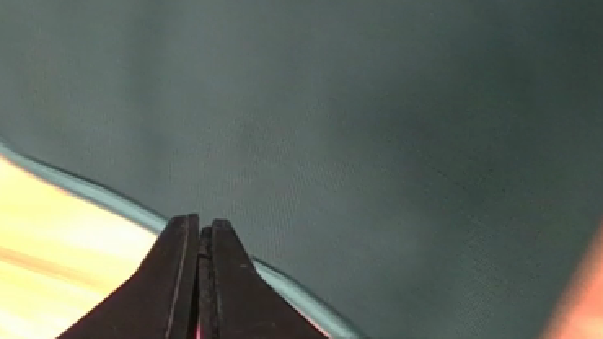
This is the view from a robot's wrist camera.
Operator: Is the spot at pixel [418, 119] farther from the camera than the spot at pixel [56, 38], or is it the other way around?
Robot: The spot at pixel [56, 38], by depth.
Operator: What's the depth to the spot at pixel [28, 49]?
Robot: Estimated at 21.5 cm.
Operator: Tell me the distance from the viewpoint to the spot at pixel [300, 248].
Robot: Roughly 20.1 cm.
